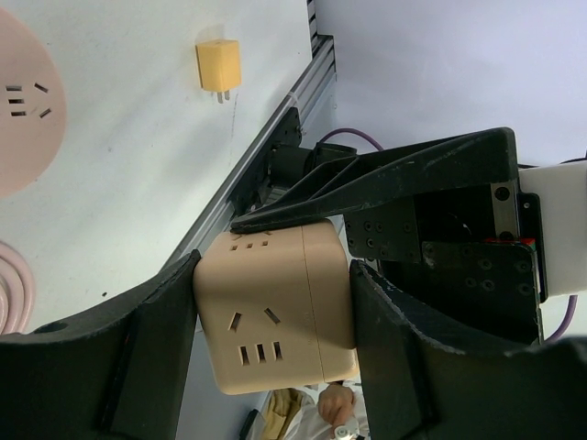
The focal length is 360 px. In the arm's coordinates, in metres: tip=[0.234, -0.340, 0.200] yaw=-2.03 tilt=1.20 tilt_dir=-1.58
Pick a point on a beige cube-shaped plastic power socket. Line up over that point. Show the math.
Beige cube-shaped plastic power socket: pixel (276, 321)
Going straight down, the gripper lands at: (0, 193)
Gap right in the image ~ -0.023 m (measured parallel to the ground, though from here the point appears right of the landing spot)
Gap up in the image ~ -0.007 m
Image right, in the arm's axes = (cos(yaw), sin(yaw)) = (cos(-2.03), sin(-2.03)) = (-0.443, -0.896)
Image up, in the arm's axes = (-sin(yaw), cos(yaw)) = (0.896, -0.443)
Move = gap right * image right + gap up * image up = -0.023 * (-0.443, -0.896) + (-0.007) * (0.896, -0.443) = (0.004, 0.024) m
New position = tip + move = (0.234, -0.340) + (0.004, 0.024) = (0.238, -0.316) m
Distance to move = sqrt(0.004**2 + 0.024**2) = 0.024 m
Already lined up (within 0.02 m)? 0.024 >= 0.02, so no
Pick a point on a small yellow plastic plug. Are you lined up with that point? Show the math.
Small yellow plastic plug: pixel (218, 67)
Going straight down, the gripper lands at: (0, 193)
Gap right in the image ~ 0.199 m
Gap up in the image ~ 0.062 m
Image right, in the arm's axes = (cos(yaw), sin(yaw)) = (cos(-2.03), sin(-2.03)) = (-0.443, -0.896)
Image up, in the arm's axes = (-sin(yaw), cos(yaw)) = (0.896, -0.443)
Move = gap right * image right + gap up * image up = 0.199 * (-0.443, -0.896) + 0.062 * (0.896, -0.443) = (-0.033, -0.206) m
New position = tip + move = (0.234, -0.340) + (-0.033, -0.206) = (0.201, -0.546) m
Distance to move = sqrt((-0.033)**2 + (-0.206)**2) = 0.209 m
Lined up (within 0.02 m)? 0.209 >= 0.02, so no
